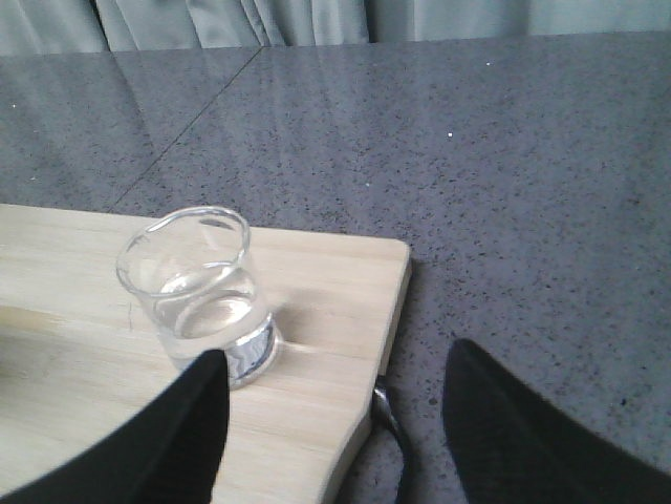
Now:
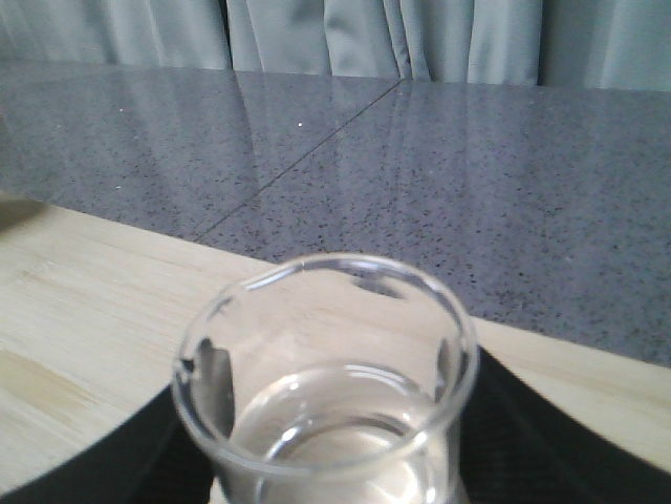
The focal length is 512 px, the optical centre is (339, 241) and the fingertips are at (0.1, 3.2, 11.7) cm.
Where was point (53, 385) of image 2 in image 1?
[35, 317]
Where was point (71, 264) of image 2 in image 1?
[19, 243]
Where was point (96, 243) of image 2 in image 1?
[32, 225]
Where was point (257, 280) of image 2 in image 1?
[153, 226]
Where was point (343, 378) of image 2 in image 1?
[204, 270]
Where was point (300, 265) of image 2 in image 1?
[175, 215]
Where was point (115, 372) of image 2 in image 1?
[74, 302]
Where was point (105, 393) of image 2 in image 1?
[71, 314]
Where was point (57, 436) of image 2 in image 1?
[48, 342]
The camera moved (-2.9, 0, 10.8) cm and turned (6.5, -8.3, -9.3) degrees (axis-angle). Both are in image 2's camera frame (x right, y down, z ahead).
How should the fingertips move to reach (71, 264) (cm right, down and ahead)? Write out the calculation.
In image 1: (19, 243)
Lens distortion: small
With the camera's turn undone = (19, 243) rotated by (-6.5, 8.3, 9.3) degrees = (113, 256)
Shift in x = 113 − 71 = 42 px
Pixels from centre = 113 − 339 = -226 px
Depth = (focal length × move right − pixels from centre × move ahead) ÷ shift = (512 × (-2.9) − (-226) × 10.8) ÷ 42 = (-1484.8 − (-2440.8)) ÷ 42 = 956 ÷ 42 = 22.8 cm
Right of the camera ≈ -11.7 cm
Down from the camera ≈ 1.0 cm
From the fingertips = (right, down, depth) − fingertips = (-11.7, 1.0, 22.8) − (0.1, 3.2, 11.7) = (-11.8, -2.2, 11.1) cm
Between the fingers? no
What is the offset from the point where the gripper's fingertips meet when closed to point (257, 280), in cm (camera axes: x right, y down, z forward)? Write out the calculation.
In image 1: (153, 226)
Lens distortion: small, but the parallax is too slight for a reliable depth
Depth ≈ 11.0 cm
Right of the camera = (x − centre x) × depth ÷ focal length = (257 − 339) × 11.0 ÷ 512 = -1.8 cm
Down from the camera = (y − centre y) × depth ÷ focal length = (280 − 241) × 11.0 ÷ 512 = 0.8 cm
From the fingertips = (right, down, depth) − fingertips = (-1.8, 0.8, 11.0) − (0.1, 3.2, 11.7) = (-1.9, -2.4, -0.7) cm
Between the fingers? no
